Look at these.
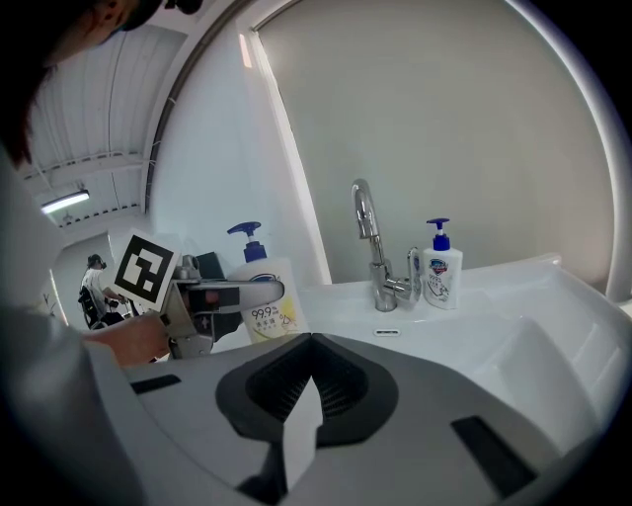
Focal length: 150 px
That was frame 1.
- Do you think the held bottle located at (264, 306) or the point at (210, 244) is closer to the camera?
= held bottle located at (264, 306)
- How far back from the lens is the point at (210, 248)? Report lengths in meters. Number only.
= 0.708
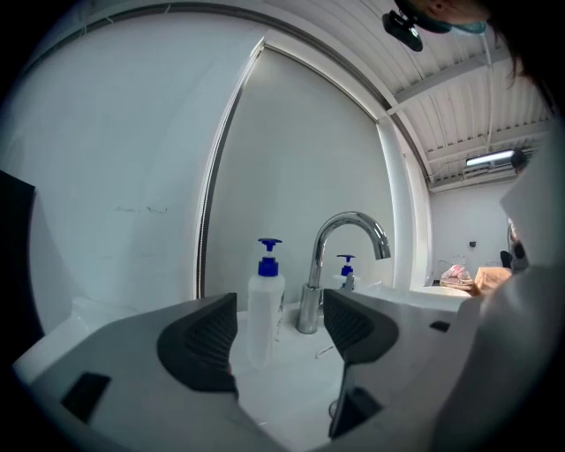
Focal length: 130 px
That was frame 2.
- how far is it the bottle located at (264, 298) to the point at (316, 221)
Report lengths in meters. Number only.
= 0.472
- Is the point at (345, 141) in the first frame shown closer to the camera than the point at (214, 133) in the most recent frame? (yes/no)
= no
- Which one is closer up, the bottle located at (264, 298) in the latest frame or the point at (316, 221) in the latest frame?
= bottle located at (264, 298) in the latest frame
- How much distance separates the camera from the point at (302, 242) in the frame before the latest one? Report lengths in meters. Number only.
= 0.502
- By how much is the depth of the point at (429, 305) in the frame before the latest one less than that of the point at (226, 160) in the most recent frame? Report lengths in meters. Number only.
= 0.150
